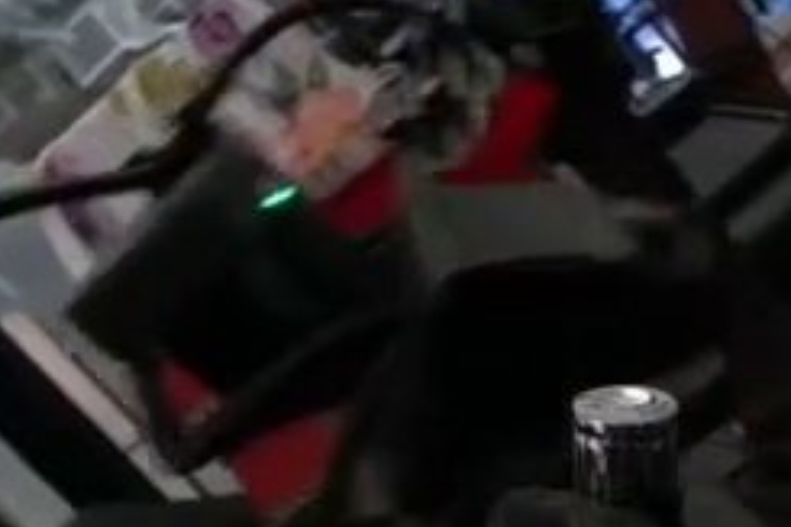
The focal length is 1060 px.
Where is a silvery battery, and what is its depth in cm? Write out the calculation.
Position in the image: (621, 444)
Endpoints: (569, 451), (679, 451)
Apparent span = 679 − 569 = 110 px
Physical span ≈ 1.1 cm
Depth = focal length × physical span ÷ apparent span = 1060 × 1.1 ÷ 110 = 10.6 cm
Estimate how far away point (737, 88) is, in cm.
114.2
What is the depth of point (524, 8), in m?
0.518
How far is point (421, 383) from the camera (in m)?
0.212
